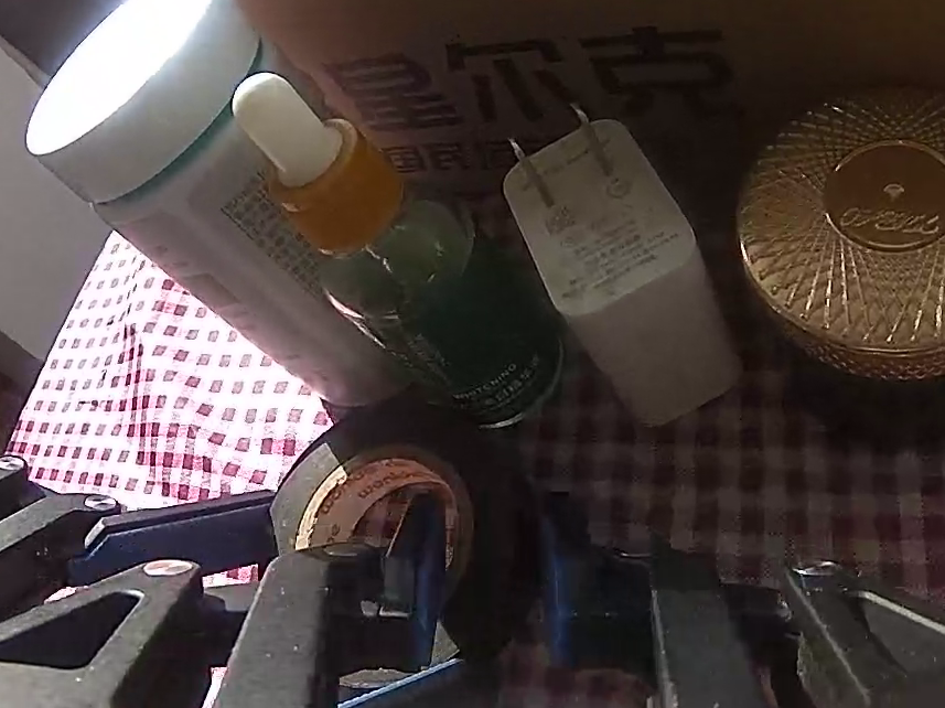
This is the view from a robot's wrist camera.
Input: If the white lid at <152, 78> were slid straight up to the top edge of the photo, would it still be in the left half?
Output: Yes
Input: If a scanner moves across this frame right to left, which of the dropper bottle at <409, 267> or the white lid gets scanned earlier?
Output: The dropper bottle
